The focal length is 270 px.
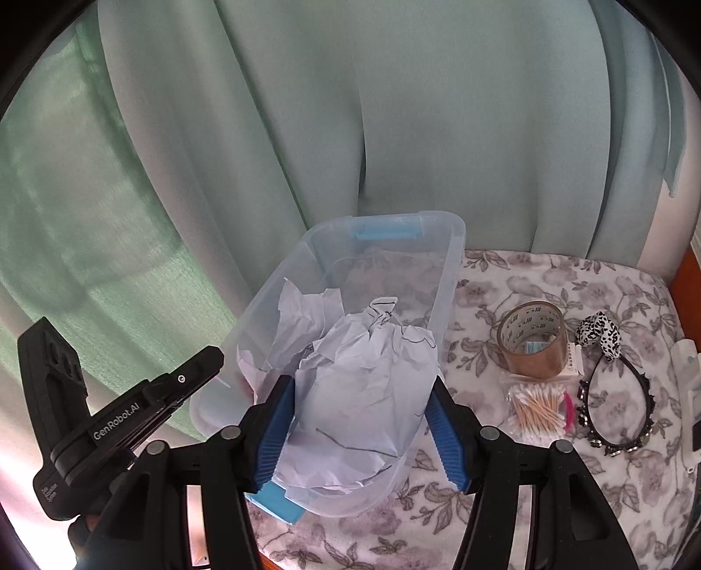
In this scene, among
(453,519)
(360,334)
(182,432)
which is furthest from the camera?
(182,432)

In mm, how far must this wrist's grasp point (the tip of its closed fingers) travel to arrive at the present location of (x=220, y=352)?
107

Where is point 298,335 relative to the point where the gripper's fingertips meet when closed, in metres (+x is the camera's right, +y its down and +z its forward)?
(-0.029, -0.024, 0.001)

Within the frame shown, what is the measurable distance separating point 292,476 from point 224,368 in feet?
0.637

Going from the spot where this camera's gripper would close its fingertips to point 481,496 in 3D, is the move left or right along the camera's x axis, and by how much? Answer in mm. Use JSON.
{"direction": "right", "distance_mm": 29}

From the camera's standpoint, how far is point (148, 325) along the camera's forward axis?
311 mm

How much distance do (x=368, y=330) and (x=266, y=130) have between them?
1.115ft

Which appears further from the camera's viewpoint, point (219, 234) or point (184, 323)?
point (184, 323)

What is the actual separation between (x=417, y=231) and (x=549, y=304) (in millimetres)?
181

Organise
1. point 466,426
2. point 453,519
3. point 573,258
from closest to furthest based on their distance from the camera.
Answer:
point 466,426 → point 453,519 → point 573,258

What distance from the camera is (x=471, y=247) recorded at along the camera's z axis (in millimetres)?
434

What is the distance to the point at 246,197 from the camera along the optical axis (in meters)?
0.314

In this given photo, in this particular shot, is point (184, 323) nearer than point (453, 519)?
No

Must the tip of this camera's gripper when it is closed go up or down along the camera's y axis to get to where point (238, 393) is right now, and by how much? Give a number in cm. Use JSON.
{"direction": "down", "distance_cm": 5.4}

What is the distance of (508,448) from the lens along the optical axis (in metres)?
0.061

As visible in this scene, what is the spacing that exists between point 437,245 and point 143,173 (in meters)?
0.381

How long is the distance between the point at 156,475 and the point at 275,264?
0.370 metres

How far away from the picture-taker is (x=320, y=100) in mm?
284

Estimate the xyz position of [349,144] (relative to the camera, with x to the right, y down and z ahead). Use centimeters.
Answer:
(-0.8, -24.1, 34.2)

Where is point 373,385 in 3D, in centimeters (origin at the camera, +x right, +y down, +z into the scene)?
(0.6, 2.7, 9.1)

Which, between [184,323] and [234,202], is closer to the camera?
[234,202]

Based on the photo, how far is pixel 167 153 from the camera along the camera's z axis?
8.05 inches

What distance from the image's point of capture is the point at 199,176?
258 mm

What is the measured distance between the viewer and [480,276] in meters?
0.406

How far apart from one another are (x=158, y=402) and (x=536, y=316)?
37.5 cm

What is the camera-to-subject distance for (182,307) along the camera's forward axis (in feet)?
1.118

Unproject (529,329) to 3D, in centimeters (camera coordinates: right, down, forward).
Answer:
(22.6, 2.6, 29.7)
